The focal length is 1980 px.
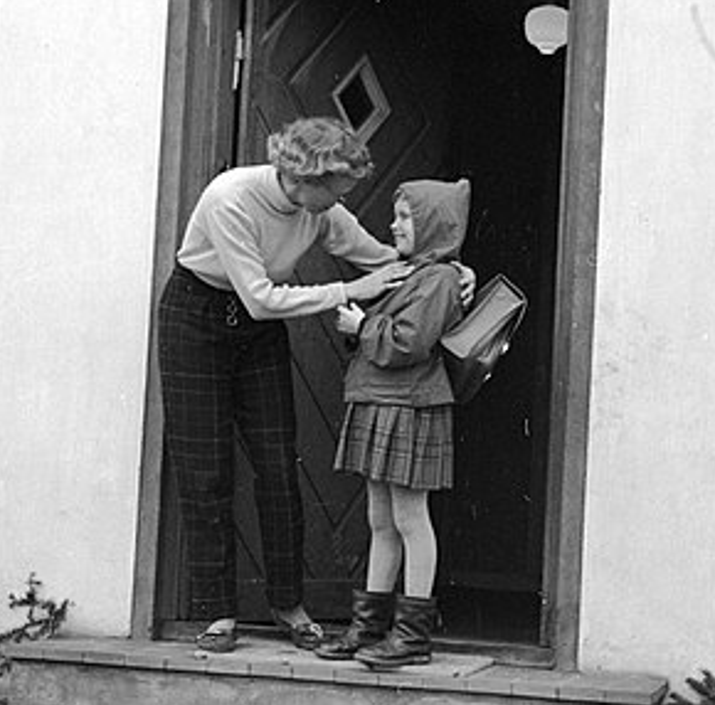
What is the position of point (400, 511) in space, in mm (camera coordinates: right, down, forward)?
(140, 518, 6482)

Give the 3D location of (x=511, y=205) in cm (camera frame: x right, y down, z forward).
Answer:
(83, -79, 1077)

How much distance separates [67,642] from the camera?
679 cm

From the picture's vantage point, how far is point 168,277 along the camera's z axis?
6952 millimetres

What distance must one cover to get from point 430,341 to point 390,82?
230 centimetres

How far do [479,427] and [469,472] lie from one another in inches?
9.8

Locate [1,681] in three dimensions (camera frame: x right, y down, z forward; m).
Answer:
(-1.26, 1.17, 7.01)

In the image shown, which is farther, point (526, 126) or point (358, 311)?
point (526, 126)

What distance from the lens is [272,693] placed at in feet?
21.0

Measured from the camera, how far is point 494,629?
8575 mm

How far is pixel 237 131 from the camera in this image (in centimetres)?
725

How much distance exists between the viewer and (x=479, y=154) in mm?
10713

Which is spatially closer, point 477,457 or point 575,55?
point 575,55

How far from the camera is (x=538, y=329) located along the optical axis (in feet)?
35.5

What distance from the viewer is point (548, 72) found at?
10.8m

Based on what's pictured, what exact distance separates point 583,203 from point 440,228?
1.66ft

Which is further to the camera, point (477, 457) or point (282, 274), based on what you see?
point (477, 457)

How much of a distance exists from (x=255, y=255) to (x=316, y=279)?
3.83 feet

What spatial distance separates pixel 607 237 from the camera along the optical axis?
21.8 ft

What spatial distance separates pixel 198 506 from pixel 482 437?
3999 mm

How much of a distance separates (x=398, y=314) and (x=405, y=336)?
87 millimetres
